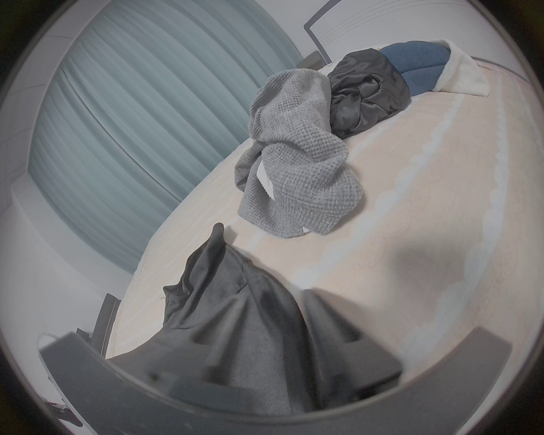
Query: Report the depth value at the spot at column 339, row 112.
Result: about 16.4 centimeters
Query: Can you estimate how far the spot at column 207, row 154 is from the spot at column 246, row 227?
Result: about 121.6 centimeters
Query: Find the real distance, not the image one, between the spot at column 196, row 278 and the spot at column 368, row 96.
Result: about 33.3 centimeters
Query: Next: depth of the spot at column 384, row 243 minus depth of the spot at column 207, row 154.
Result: about -106.4 centimeters
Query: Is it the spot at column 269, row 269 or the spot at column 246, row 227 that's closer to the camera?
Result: the spot at column 269, row 269
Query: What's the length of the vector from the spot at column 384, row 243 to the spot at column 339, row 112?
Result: about 18.2 centimeters
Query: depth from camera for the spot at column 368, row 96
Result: about 14.4 centimeters
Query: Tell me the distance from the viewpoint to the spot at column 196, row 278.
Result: about 16.1 centimeters
